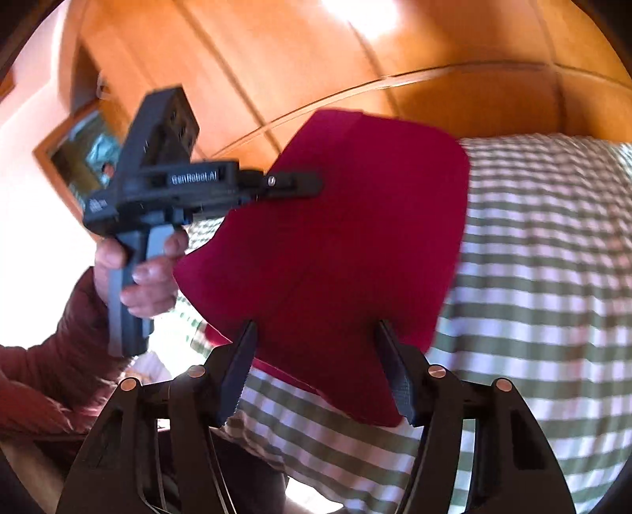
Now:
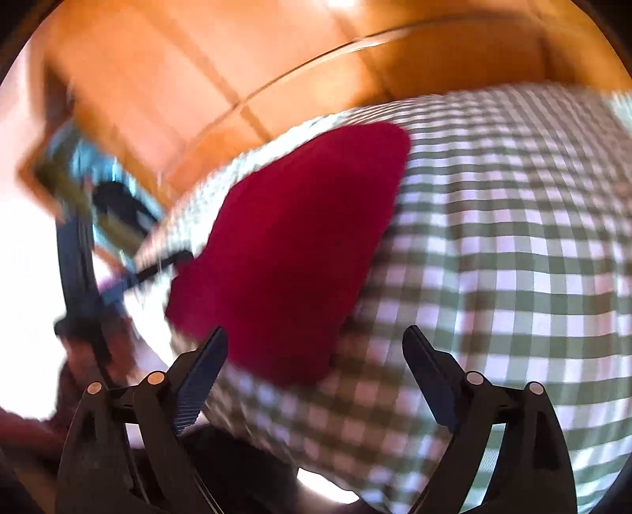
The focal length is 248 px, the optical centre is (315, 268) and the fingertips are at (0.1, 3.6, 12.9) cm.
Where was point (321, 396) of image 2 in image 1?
[320, 410]
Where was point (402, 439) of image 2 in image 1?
[385, 455]
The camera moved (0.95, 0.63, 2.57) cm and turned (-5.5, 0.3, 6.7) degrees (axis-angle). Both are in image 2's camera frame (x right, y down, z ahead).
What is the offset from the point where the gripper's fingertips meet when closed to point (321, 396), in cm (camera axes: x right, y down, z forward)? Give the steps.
In image 1: (320, 410)
Lens distortion: too large to triangulate
Depth by eye ≈ 15.5 cm
Right of the camera ≈ 0.5 cm
Down from the camera ≈ 8.9 cm
From the fingertips = (right, down, depth) − fingertips = (0.5, 8.9, 15.5) − (0.1, 3.6, 12.9) = (0.4, 5.3, 2.6) cm
Between the fingers? no
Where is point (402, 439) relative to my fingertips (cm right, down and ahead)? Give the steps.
In image 1: (385, 455)
Lens distortion: too large to triangulate
Depth by eye ≈ 11.2 cm
Right of the camera ≈ 5.1 cm
Down from the camera ≈ 9.9 cm
From the fingertips = (right, down, depth) − fingertips = (5.1, 9.9, 11.2) − (0.1, 3.6, 12.9) = (5.0, 6.3, -1.7) cm
Between the fingers? no
